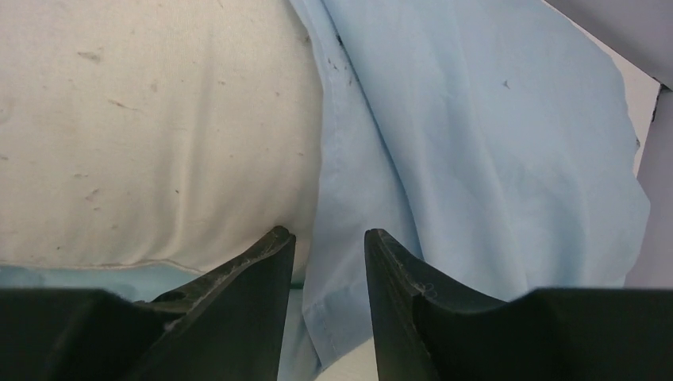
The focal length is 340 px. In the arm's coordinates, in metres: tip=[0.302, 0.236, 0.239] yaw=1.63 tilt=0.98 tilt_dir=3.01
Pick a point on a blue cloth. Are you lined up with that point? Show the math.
Blue cloth: pixel (480, 135)
Where the gripper would land if lowered vertically: (328, 231)
Offset right in the image ≈ 0.074 m
Offset up in the image ≈ 0.047 m
Image right, in the arm's axes = (cos(yaw), sin(yaw)) = (cos(1.63), sin(1.63)) = (-0.059, 0.998)
Image up, in the arm's axes = (-sin(yaw), cos(yaw)) = (-0.998, -0.059)
Move = offset right × image right + offset up × image up = 0.074 × (-0.059, 0.998) + 0.047 × (-0.998, -0.059) = (-0.051, 0.071) m
Target = tip + move = (0.302, 0.236) + (-0.051, 0.071) = (0.251, 0.307) m
Distance to move = √((-0.051)² + 0.071²) = 0.087 m
Lined up (within 0.02 m)? 0.087 ≥ 0.02, so no
